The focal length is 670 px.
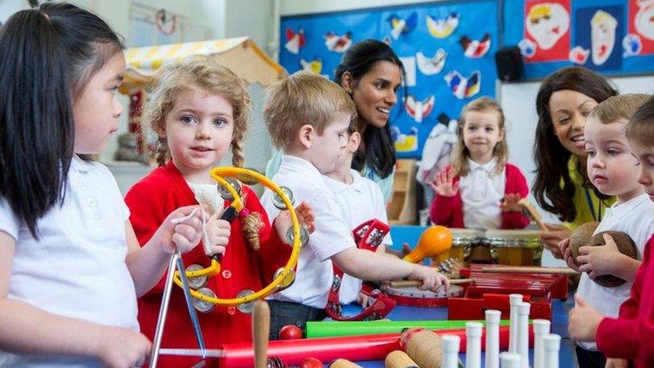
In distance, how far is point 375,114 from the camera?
2.49 meters

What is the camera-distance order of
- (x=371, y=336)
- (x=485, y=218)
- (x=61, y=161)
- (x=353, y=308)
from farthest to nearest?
1. (x=485, y=218)
2. (x=353, y=308)
3. (x=371, y=336)
4. (x=61, y=161)

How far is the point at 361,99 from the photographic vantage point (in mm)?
2498

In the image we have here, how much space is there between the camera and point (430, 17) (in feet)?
17.5

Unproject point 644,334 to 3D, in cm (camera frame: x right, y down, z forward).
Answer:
(49, 23, 104)

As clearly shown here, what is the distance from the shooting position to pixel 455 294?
70.4 inches

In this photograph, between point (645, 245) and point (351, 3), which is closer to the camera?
point (645, 245)

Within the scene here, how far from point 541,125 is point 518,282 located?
80 centimetres

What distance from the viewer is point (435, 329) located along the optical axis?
4.41 feet

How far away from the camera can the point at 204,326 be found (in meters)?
1.36

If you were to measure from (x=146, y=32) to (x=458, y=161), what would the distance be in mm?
2956

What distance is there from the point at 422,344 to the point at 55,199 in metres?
0.62

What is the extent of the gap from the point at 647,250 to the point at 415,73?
4283mm

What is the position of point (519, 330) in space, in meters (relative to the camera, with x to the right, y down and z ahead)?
(0.29, 0.22, 1.03)

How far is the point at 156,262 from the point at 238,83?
1.64ft

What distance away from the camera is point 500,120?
3.42m

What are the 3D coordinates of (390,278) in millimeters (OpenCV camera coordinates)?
(159, 235, 1676)

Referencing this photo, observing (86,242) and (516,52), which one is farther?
(516,52)

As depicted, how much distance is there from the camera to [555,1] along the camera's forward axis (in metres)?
4.85

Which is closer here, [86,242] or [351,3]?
[86,242]

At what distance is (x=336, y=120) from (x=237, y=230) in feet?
1.59

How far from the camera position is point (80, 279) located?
1.04 metres

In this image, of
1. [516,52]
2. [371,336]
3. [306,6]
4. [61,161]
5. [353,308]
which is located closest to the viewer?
[61,161]
